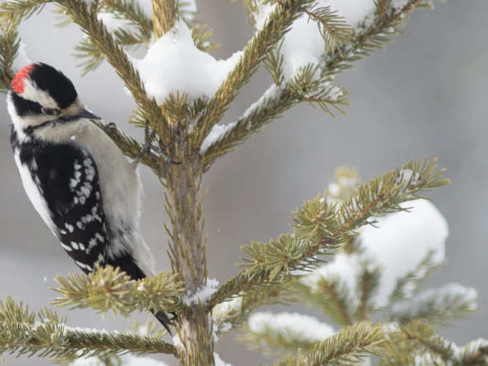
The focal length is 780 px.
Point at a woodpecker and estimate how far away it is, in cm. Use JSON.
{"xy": [78, 176], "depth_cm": 39.1}
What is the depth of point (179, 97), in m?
0.302
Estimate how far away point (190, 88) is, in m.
0.306
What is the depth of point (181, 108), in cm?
30.1
